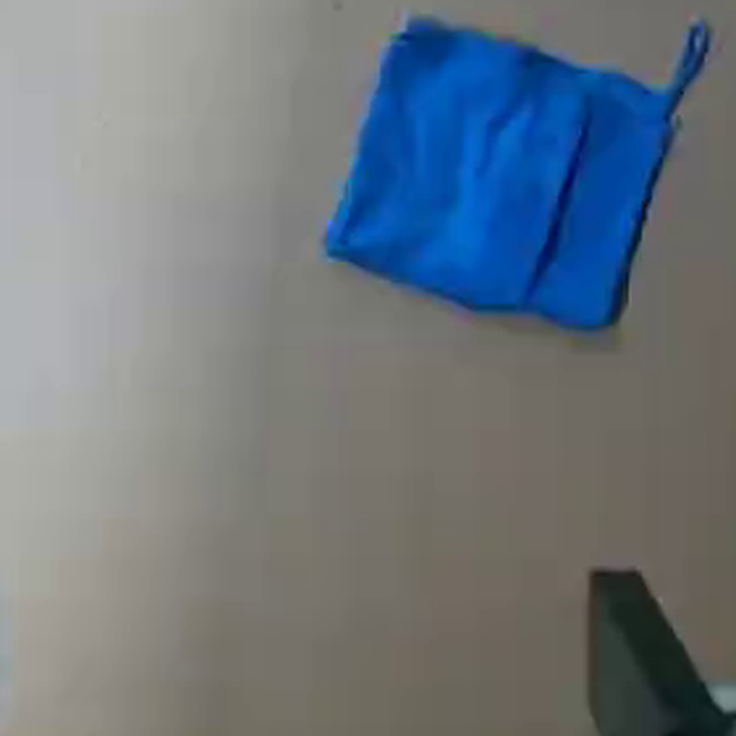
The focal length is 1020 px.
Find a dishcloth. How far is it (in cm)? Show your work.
Location: (506, 168)
Opposite edges: (371, 95), (652, 189)
Size in pixels = sqrt((652 - 371)^2 + (189 - 95)^2) = 296 px
Actual size ≈ 17.1 cm
Depth = focal length * actual size / size in pixels = 1020 * 17.1 / 296 = 58.9 cm
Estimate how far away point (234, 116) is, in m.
0.597
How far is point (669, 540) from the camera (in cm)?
61.2
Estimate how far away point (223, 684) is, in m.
0.631
